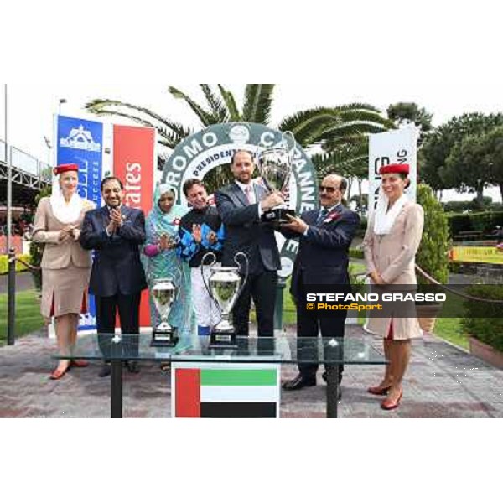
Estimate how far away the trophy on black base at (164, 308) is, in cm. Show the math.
Opposite edges: (163, 279), (164, 346)
Physical span ~ 31.5 cm
Apparent span = sqrt((164 - 163)**2 + (346 - 279)**2) = 67 px
Focal length ~ 640 px
Depth = focal length * physical span / apparent span = 640 * 31.5 / 67 = 300.9 cm
